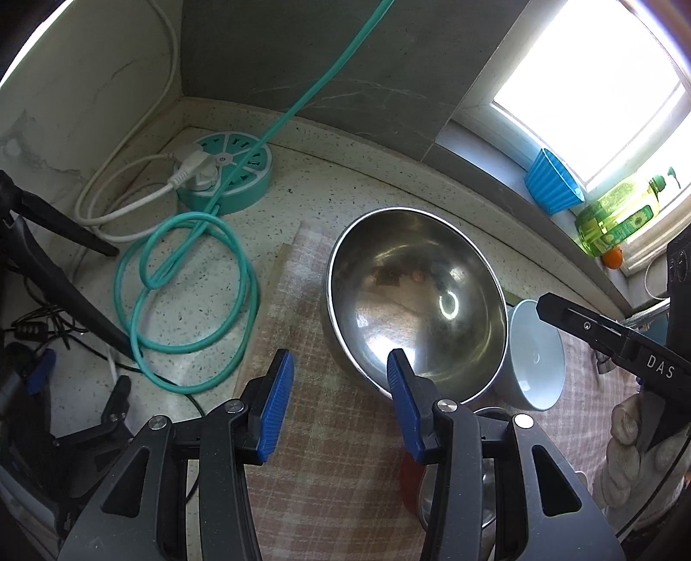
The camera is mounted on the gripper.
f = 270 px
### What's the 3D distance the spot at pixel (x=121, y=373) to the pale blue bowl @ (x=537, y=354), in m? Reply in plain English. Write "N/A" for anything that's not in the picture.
The spot at pixel (x=121, y=373) and the pale blue bowl @ (x=537, y=354) sit about 0.411 meters from each other.

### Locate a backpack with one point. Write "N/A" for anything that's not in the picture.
N/A

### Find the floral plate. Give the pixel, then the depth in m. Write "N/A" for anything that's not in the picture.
N/A

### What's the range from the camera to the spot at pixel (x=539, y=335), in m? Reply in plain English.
The depth of the spot at pixel (x=539, y=335) is 0.224 meters.

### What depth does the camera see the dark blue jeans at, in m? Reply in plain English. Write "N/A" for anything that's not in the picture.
N/A

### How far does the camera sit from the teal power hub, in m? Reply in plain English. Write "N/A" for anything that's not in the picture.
In this image, the depth of the teal power hub is roughly 0.243 meters.

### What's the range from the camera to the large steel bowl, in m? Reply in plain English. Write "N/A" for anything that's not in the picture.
In this image, the depth of the large steel bowl is roughly 0.200 meters.

